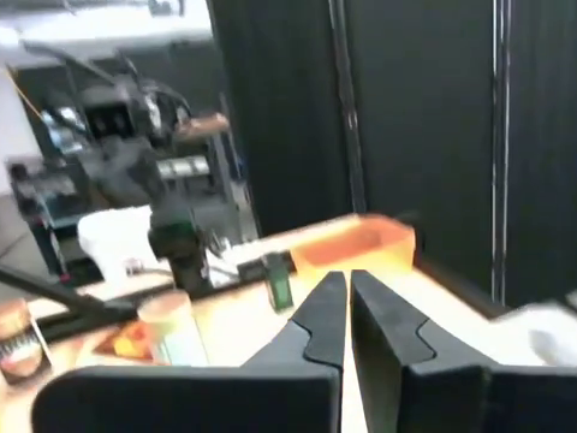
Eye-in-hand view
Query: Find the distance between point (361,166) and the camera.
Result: About 1.349 metres
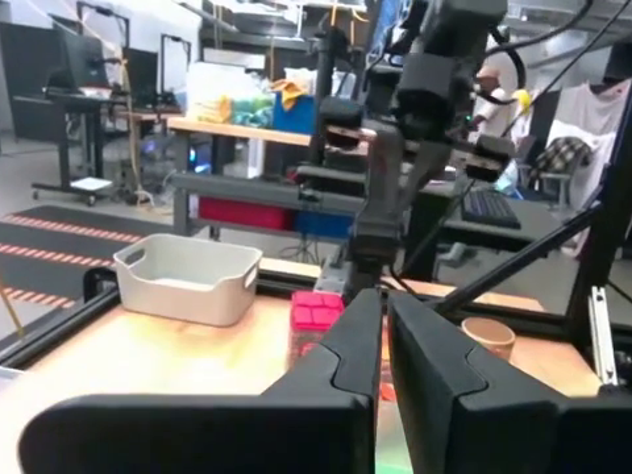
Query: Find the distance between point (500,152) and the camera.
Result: About 0.379 metres
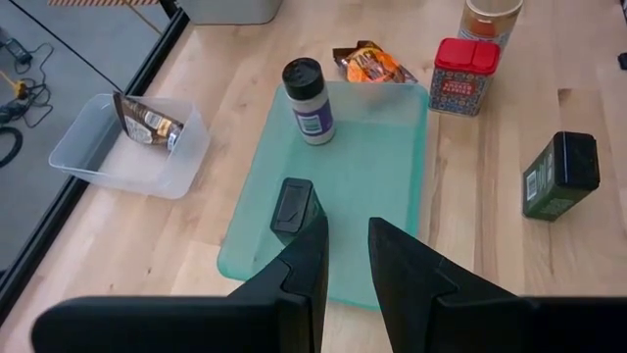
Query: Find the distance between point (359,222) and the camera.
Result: About 0.372 metres
